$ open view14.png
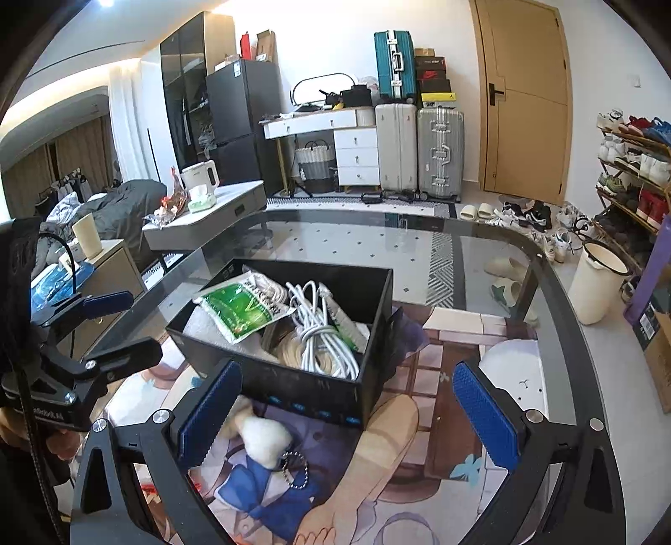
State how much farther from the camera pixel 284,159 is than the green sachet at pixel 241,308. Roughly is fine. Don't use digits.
Eighty inches
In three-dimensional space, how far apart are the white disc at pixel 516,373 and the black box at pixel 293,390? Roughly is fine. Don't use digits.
Eight inches
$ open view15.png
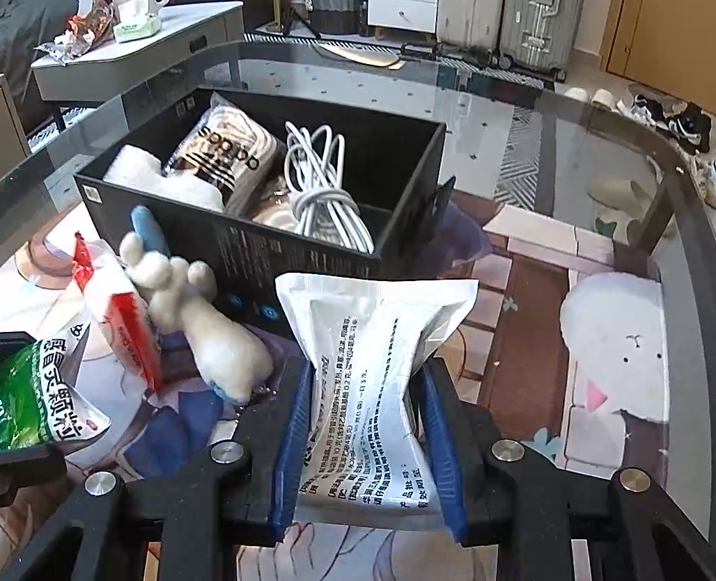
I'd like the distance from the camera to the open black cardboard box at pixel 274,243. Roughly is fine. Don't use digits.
Seven inches
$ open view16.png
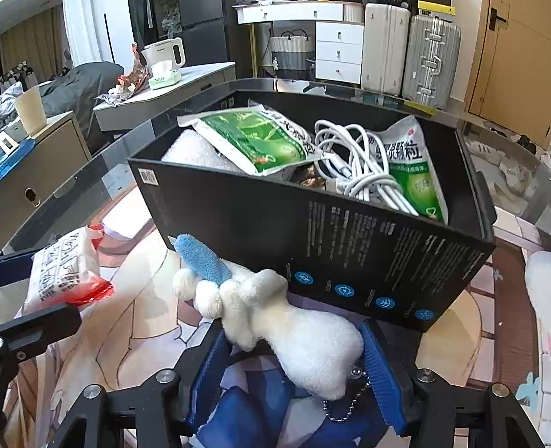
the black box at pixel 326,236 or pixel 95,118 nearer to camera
The black box at pixel 326,236
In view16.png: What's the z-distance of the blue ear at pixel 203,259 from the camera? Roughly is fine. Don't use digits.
Five inches
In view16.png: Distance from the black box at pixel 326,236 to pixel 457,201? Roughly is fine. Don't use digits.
Three inches
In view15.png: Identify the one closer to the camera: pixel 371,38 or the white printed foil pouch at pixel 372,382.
The white printed foil pouch at pixel 372,382
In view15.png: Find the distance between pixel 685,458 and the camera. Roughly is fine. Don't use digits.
Seven inches
